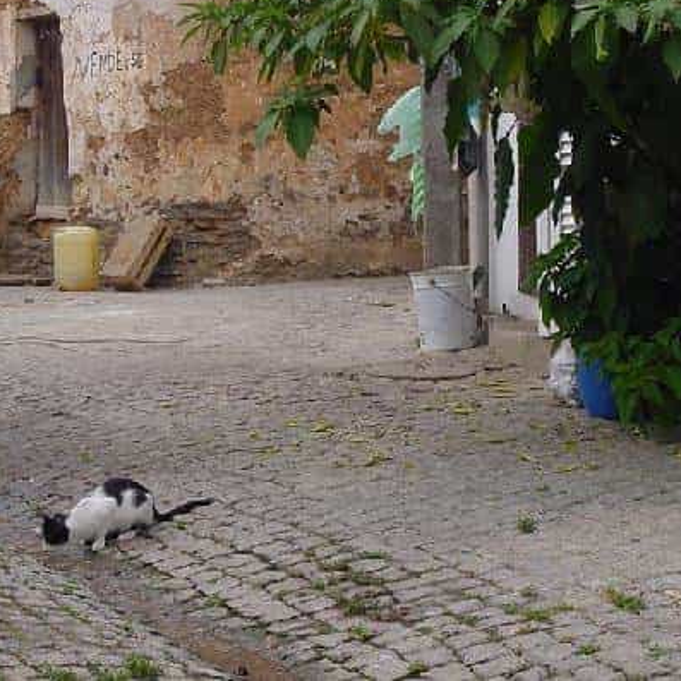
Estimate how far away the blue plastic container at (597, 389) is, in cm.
857.0
